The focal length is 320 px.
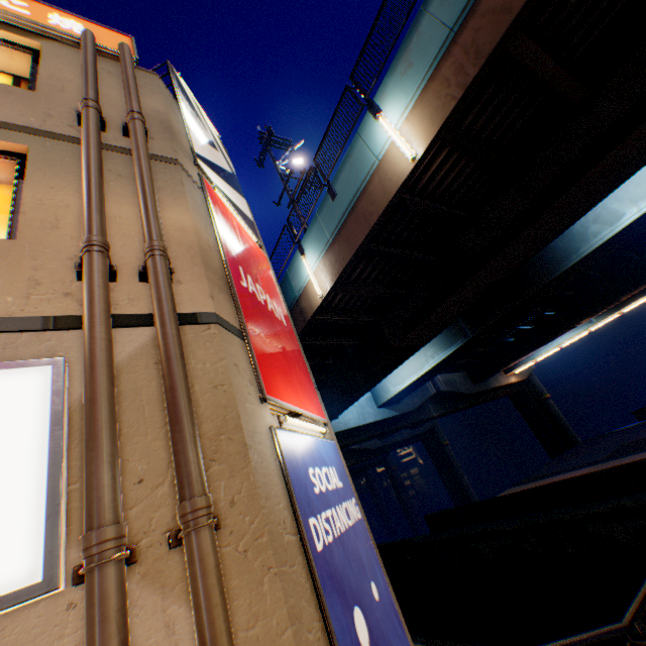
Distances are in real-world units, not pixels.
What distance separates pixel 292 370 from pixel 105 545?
11.8ft

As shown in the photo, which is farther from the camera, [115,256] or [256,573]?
[115,256]

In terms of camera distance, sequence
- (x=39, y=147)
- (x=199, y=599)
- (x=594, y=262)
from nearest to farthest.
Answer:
(x=199, y=599) → (x=39, y=147) → (x=594, y=262)

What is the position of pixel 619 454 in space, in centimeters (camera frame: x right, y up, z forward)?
(1661, -739, 1811)

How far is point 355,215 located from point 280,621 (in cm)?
887

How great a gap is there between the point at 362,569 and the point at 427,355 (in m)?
15.2

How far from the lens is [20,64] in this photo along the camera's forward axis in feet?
17.8

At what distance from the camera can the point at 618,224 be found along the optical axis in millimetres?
11281

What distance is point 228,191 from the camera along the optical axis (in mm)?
7391

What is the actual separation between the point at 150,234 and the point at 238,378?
181 centimetres

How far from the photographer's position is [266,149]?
605 inches

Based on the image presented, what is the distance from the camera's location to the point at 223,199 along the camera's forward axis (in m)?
6.52

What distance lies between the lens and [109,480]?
2.11 metres

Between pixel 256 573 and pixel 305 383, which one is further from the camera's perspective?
pixel 305 383

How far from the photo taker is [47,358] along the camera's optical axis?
8.15ft

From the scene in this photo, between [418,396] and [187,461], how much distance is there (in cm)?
2390

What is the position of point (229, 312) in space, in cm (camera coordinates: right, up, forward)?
(-119, 14, 412)

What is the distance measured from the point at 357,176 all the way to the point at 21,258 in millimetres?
8024

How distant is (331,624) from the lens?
2809 mm

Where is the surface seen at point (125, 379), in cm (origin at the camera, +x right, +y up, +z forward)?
(-175, -50, 287)

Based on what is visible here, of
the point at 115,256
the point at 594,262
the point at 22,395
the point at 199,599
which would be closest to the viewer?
the point at 199,599

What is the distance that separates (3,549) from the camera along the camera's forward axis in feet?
6.01
